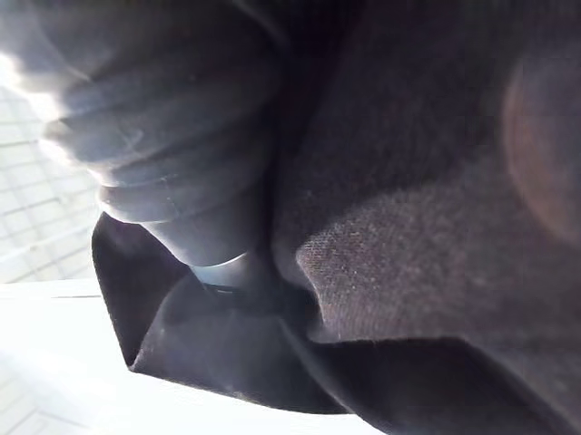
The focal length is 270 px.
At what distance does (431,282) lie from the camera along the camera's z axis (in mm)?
70

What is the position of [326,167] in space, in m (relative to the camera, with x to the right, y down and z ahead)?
(0.012, -0.016, 0.074)

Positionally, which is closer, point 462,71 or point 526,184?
point 462,71

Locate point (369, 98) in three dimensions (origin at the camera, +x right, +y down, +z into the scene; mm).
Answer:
(20, -29, 63)

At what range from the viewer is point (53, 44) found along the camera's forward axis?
46mm

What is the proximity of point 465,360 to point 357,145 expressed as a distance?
66 mm

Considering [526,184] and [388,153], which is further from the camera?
[526,184]

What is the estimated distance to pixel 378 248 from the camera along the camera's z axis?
0.073m

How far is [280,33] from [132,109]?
0.120ft

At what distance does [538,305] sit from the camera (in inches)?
2.37

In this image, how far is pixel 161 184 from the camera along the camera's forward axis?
0.064m

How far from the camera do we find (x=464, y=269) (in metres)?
0.072

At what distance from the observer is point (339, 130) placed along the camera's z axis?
0.222 feet

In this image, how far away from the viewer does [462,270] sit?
7.1 centimetres

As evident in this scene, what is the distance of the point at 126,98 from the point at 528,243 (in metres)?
0.096

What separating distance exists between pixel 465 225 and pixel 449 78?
0.033 meters

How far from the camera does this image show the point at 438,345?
0.243 feet

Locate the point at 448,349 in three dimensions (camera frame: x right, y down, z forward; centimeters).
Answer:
(4.5, 3.4, 7.5)
